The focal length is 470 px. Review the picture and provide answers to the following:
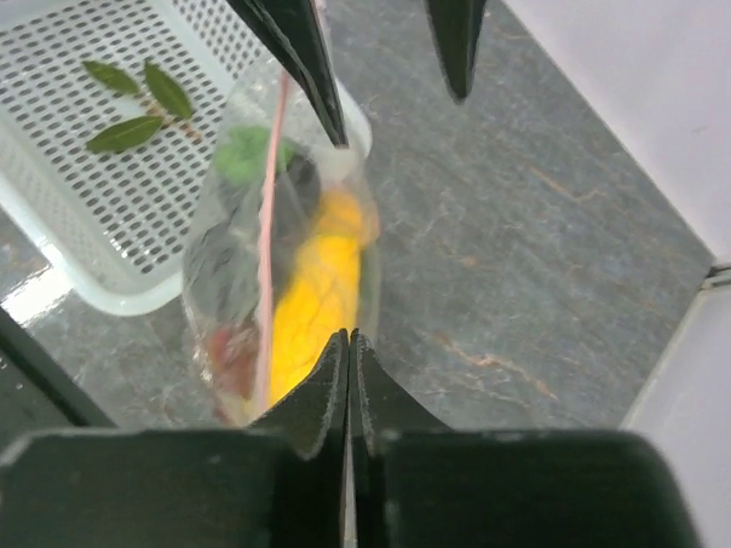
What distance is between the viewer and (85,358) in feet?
1.261

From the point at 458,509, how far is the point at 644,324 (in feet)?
2.259

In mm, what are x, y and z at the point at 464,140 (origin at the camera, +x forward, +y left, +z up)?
(582, -120, 163)

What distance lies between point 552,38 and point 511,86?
0.372ft

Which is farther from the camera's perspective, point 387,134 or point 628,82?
point 628,82

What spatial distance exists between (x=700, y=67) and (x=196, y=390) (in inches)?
26.77

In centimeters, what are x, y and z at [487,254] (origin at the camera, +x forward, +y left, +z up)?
(55.4, -14.1, 2.2)

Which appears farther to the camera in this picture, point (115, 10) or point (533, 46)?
point (533, 46)

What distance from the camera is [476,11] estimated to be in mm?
174

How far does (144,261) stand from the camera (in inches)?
16.42

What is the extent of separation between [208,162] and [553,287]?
418 mm

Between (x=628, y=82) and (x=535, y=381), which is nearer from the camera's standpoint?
(x=535, y=381)

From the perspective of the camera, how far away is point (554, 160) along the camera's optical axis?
0.629 m

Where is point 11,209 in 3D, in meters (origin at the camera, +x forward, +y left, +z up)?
(0.297, 0.228, 0.041)

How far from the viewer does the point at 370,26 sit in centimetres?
57.2

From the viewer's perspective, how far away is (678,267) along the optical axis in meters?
0.666

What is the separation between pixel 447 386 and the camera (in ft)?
1.627

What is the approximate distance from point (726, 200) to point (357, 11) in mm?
556

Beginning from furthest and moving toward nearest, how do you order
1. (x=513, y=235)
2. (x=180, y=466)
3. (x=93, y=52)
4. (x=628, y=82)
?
(x=628, y=82)
(x=513, y=235)
(x=93, y=52)
(x=180, y=466)

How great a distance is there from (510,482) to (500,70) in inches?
26.98

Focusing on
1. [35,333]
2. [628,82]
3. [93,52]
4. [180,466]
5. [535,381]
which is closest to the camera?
[180,466]

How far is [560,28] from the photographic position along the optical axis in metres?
0.656

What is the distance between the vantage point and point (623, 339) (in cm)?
59.8
